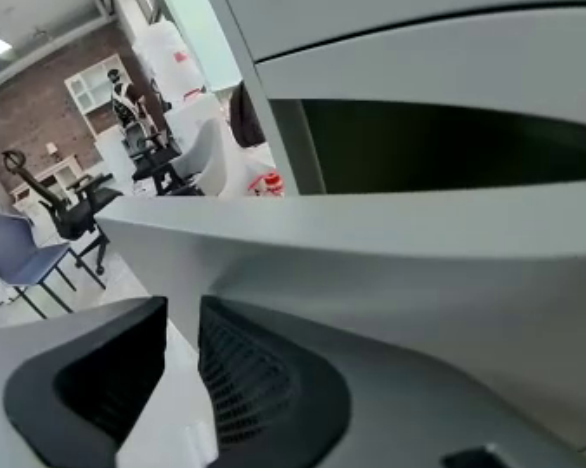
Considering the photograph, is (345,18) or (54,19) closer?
(345,18)

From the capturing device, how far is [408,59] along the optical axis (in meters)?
0.093

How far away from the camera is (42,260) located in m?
1.144

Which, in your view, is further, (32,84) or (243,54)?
(32,84)

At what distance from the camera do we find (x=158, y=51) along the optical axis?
1.049 meters

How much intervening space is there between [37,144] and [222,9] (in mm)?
4948

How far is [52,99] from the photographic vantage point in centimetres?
255.9

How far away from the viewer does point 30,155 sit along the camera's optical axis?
2.726m

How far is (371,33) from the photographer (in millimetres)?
95

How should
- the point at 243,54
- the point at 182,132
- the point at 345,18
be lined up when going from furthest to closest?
the point at 182,132 → the point at 243,54 → the point at 345,18

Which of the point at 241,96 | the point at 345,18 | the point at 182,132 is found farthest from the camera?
the point at 241,96

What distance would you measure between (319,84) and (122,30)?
186.18 inches

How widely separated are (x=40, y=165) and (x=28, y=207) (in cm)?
80.3

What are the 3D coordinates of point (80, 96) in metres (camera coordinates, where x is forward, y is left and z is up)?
(2.771, 3.229, 2.108)

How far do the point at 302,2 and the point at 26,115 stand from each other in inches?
198.48

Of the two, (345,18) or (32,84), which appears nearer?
(345,18)

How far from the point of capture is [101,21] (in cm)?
240.8

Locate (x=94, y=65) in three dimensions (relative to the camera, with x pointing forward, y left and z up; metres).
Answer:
(2.684, 2.955, 2.614)

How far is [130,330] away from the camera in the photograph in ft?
0.249

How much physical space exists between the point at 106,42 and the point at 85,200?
3.218 m

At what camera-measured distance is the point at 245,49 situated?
0.550ft

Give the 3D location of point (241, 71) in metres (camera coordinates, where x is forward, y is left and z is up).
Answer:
(0.194, 0.035, 0.136)

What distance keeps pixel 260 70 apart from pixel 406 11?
0.124 m
